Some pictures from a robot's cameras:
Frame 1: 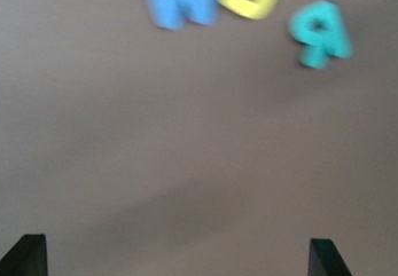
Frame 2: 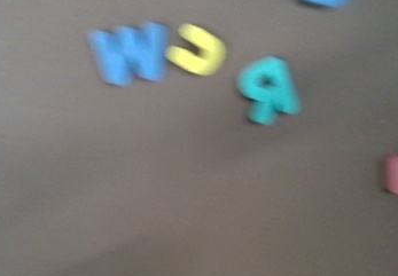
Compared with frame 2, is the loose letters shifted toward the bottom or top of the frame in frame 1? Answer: top
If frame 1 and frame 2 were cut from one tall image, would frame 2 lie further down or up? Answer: up
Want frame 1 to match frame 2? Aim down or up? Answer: up
